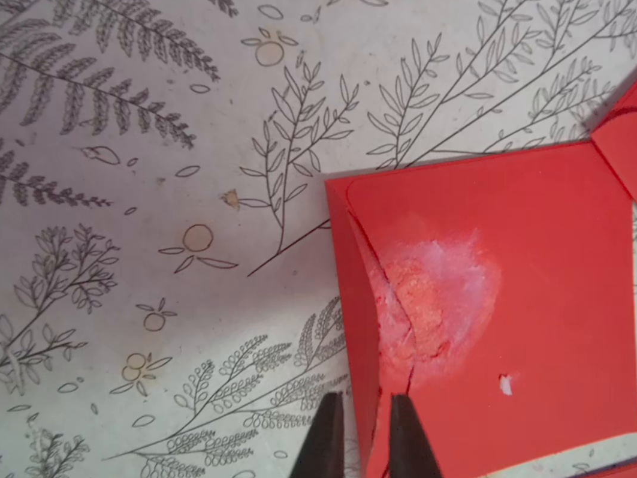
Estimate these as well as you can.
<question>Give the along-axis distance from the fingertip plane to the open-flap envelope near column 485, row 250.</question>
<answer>5.0 cm</answer>
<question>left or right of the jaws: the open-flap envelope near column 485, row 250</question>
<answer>Right</answer>
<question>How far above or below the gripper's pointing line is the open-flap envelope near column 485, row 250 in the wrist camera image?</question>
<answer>0.6 cm up</answer>
